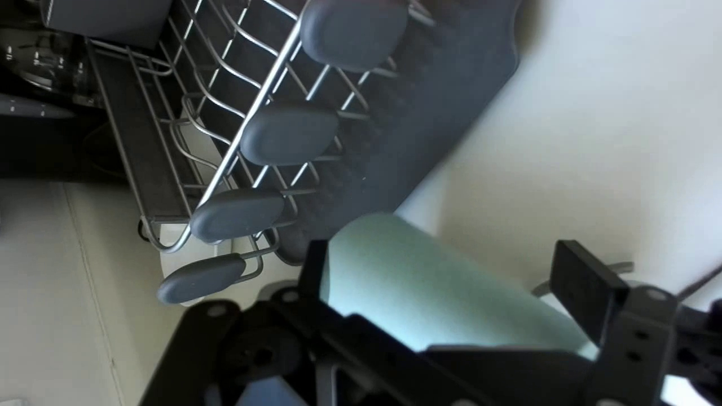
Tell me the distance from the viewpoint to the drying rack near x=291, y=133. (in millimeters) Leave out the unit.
210
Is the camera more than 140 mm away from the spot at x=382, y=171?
yes
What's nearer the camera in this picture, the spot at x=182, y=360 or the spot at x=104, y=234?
spot at x=182, y=360
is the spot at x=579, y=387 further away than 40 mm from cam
yes
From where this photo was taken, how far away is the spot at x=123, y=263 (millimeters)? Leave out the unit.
523
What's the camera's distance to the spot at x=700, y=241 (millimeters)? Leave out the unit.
182
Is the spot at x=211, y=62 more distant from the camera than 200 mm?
yes
